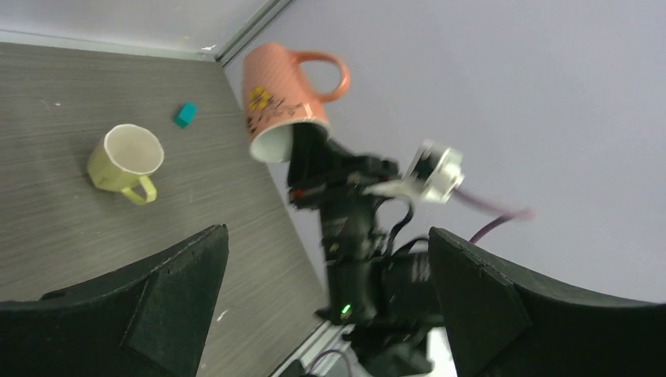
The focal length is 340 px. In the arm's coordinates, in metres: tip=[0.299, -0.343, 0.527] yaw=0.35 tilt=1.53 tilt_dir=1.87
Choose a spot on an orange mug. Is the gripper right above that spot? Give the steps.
Orange mug: at (283, 102)
Going straight down, the gripper lands at: (24, 365)
Offset right in the image ≈ 0.023 m
Offset up in the image ≈ 0.170 m
Image right, in the arm's axes = (cos(yaw), sin(yaw)) = (cos(0.35), sin(0.35)) = (0.939, 0.343)
Image up, in the arm's axes = (-sin(yaw), cos(yaw)) = (-0.343, 0.939)
Move = offset right × image right + offset up × image up = 0.023 × (0.939, 0.343) + 0.170 × (-0.343, 0.939) = (-0.037, 0.168) m
Target = tip + move = (0.299, -0.343) + (-0.037, 0.168) = (0.262, -0.175) m
Distance to move = √((-0.037)² + 0.168²) = 0.172 m
Lined up (within 0.02 m)? 0.172 ≥ 0.02, so no
